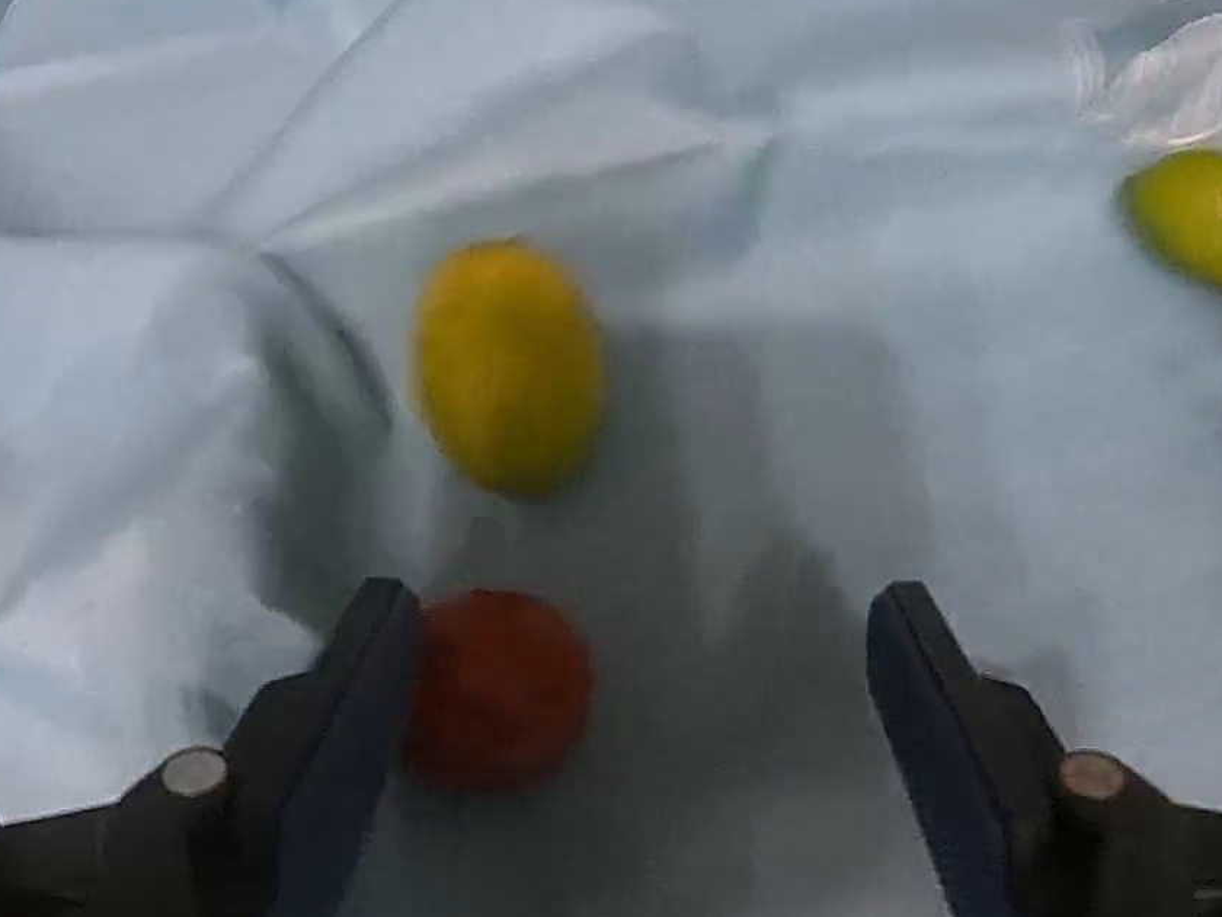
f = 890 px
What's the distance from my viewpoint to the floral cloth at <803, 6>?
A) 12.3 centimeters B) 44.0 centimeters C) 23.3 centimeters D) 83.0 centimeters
C
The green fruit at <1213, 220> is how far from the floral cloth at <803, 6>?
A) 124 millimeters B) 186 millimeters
A
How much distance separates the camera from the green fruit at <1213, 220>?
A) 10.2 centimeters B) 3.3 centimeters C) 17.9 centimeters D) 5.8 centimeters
C
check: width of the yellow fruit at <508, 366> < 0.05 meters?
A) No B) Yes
B
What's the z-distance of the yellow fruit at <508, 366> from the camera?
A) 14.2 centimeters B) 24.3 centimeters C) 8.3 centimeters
A
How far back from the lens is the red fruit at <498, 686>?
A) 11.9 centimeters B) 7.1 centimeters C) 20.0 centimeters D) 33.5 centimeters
A
